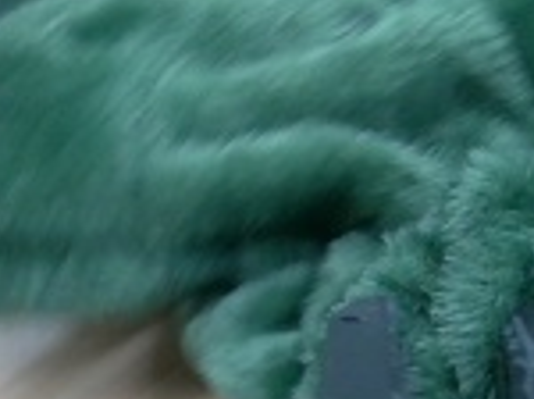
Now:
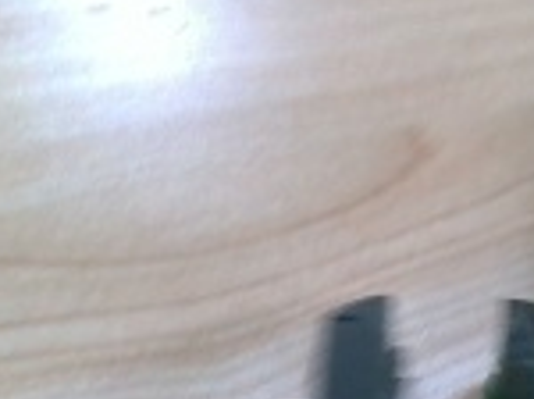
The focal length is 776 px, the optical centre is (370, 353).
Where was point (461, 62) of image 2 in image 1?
out of view
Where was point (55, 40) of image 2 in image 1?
out of view
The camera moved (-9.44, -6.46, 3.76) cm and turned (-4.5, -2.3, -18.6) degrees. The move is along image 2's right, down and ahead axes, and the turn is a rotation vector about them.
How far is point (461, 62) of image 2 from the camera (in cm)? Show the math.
Same point in image 1: out of view, so can't triangulate
Estimated depth ~ 16.4 cm
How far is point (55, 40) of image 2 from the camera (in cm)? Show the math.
Same point in image 1: out of view, so can't triangulate
Estimated depth ~ 14.2 cm
